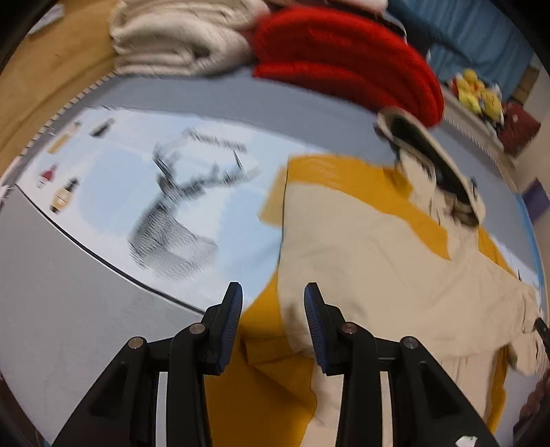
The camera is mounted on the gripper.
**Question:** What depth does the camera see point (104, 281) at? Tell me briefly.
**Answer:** Point (104, 281) appears at a camera distance of 19.2 centimeters.

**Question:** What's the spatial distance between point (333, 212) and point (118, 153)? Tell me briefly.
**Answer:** Point (333, 212) and point (118, 153) sit about 38.1 centimeters from each other.

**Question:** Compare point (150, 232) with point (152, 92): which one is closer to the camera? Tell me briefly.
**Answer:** The nearer to the camera, of point (150, 232) and point (152, 92), is point (150, 232).

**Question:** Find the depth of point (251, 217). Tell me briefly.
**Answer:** The z-distance from the camera to point (251, 217) is 26.5 centimeters.

